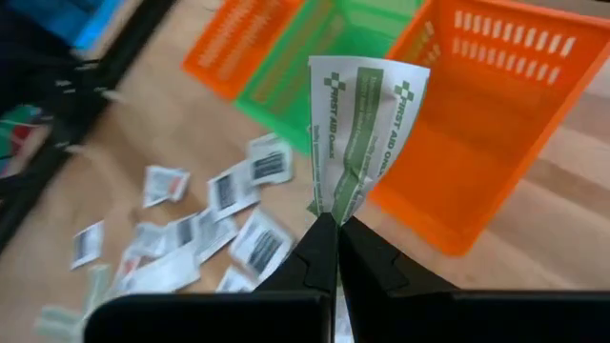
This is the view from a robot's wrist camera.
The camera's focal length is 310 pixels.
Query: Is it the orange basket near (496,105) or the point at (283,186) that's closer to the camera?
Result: orange basket near (496,105)
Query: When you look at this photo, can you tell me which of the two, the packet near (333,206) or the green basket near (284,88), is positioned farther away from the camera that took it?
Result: green basket
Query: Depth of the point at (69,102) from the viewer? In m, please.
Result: 0.476
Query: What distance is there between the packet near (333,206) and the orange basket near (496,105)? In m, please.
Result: 0.189
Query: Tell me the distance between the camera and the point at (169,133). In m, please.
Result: 0.403
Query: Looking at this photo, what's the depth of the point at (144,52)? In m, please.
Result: 0.499
